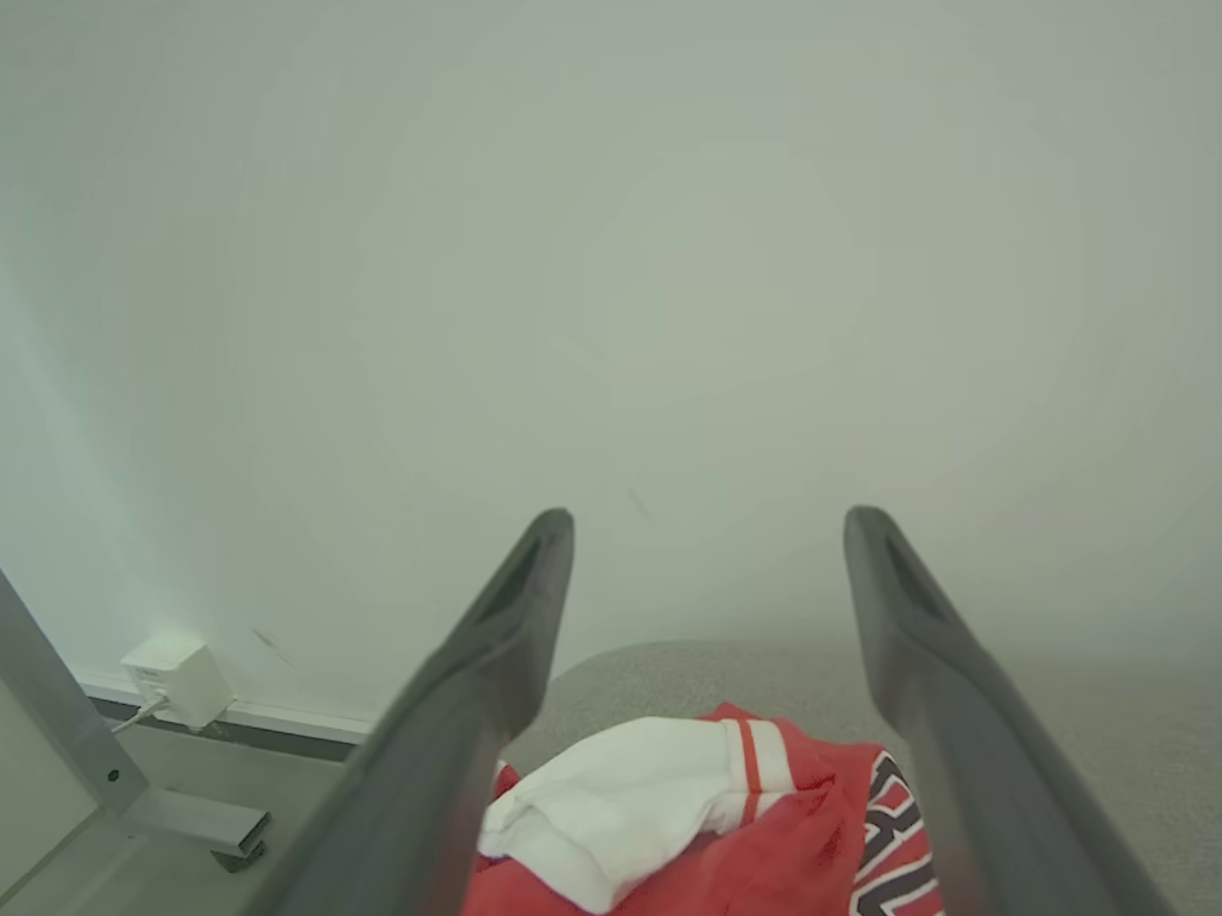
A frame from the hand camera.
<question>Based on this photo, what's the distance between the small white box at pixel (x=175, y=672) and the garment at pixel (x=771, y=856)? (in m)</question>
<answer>0.794 m.</answer>
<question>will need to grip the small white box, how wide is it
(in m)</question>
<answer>0.089 m.</answer>
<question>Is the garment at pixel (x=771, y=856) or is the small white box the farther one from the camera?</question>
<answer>The small white box.</answer>
